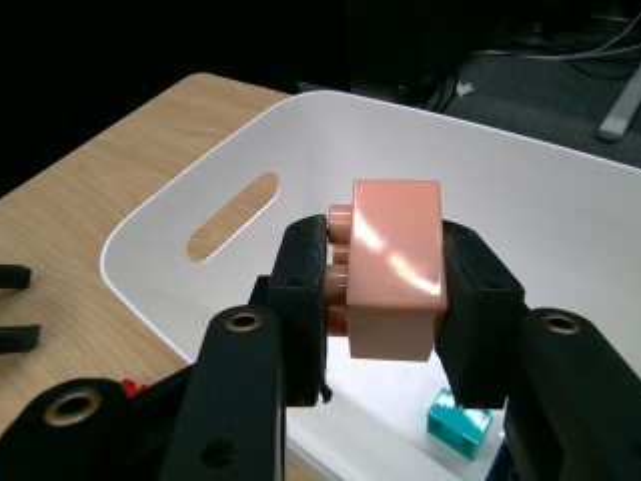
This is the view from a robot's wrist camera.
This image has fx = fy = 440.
Q1. What's the distance to the pale pink toy brick at pixel 397,265 from the camera position?
A1. 3.6 inches

Q2. Would you say the white plastic bin at pixel 219,175 is behind the surface at 637,201, depth-wise, from the camera's view?
A2. Yes

Q3. Length of the straight line joining the white plastic bin at pixel 219,175 and the pale pink toy brick at pixel 397,265?
A3. 7.8 inches

Q4. Which object lies further away from the lens, the surface at 251,187 or the surface at 155,289?
A4. The surface at 251,187

Q5. Give the 3D distance separating the surface at 161,277 and the surface at 251,187.
A5. 8.9 inches

Q6. Distance of the surface at 247,139 from the lens?
A6. 10.9 inches

Q7. The surface at 231,281: more than 8 inches from the lens or not?
A7. Yes

